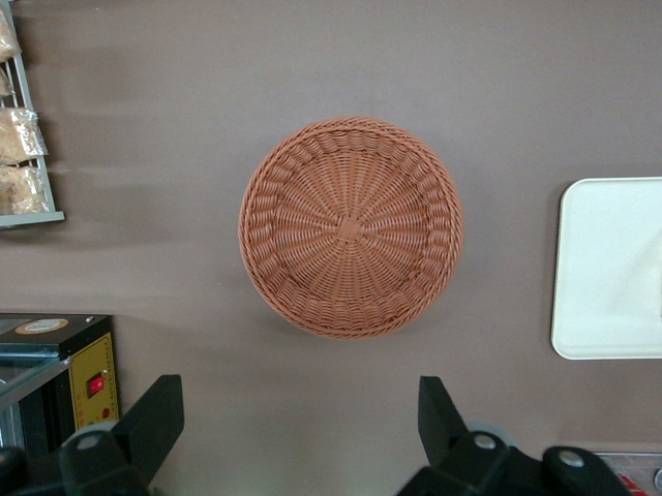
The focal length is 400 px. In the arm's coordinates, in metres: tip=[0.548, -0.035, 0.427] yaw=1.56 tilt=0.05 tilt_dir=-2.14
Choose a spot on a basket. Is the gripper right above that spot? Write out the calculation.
Basket: pixel (350, 217)
Where the gripper would land: (336, 249)
Error right in the image ≈ 0.020 m
Error up in the image ≈ 0.046 m
Image right, in the arm's axes = (cos(yaw), sin(yaw)) = (cos(1.56), sin(1.56)) = (0.011, 1.000)
Image up, in the arm's axes = (-sin(yaw), cos(yaw)) = (-1.000, 0.011)
Move = error right · image right + error up · image up = 0.020 · (0.011, 1.000) + 0.046 · (-1.000, 0.011) = (-0.046, 0.021) m
Target = tip + move = (0.548, -0.035) + (-0.046, 0.021) = (0.502, -0.014) m
Length of the move = √((-0.046)² + 0.021²) = 0.051 m
Lined up (within 0.02 m)? 0.051 ≥ 0.02, so no
